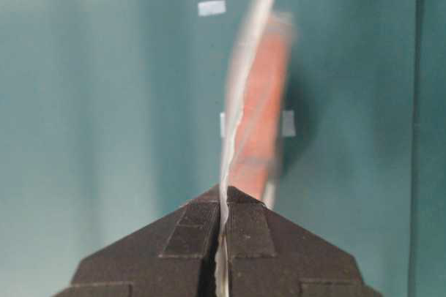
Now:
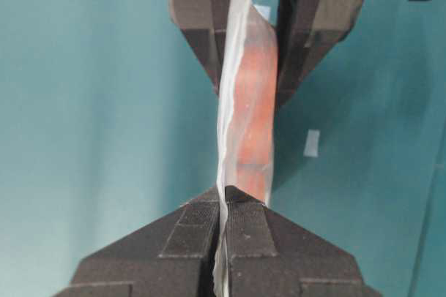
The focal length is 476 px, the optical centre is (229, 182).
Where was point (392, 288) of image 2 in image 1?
[392, 254]
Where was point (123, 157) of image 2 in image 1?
[112, 165]
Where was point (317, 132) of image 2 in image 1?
[291, 112]
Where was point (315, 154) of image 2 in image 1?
[292, 134]
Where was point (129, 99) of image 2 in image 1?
[109, 109]
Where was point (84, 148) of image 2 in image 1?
[75, 163]
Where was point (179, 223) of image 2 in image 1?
on the gripper
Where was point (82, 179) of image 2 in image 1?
[78, 192]
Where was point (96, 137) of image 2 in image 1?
[84, 150]
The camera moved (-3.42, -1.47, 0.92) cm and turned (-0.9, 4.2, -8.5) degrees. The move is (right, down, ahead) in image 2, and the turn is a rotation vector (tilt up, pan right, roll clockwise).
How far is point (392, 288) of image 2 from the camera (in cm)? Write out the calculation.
Same point in image 1: (392, 254)
Lens distortion: small
Corrected for the turn = (392, 254) rotated by (0.9, -4.2, 8.5) degrees = (342, 265)
Shift in x = 342 − 392 = -50 px
Pixels from centre = 342 − 229 = 113 px
Depth = (focal length × move right − pixels from centre × move ahead) / shift = (476 × (-3.42) − 113 × 0.92) / (-50) = (-1627.92 − 103.96) / (-50) = -1731.88 / (-50) = 34.6 cm
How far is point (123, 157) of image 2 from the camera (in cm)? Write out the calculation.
Same point in image 1: (112, 165)
Lens distortion: small
Corrected for the turn = (112, 165) rotated by (0.9, -4.2, 8.5) degrees = (79, 137)
Shift in x = 79 − 123 = -44 px
Pixels from centre = 79 − 229 = -150 px
Depth = (focal length × move right − pixels from centre × move ahead) / shift = (476 × (-3.42) − (-150) × 0.92) / (-44) = (-1627.92 − (-138)) / (-44) = -1489.92 / (-44) = 33.9 cm
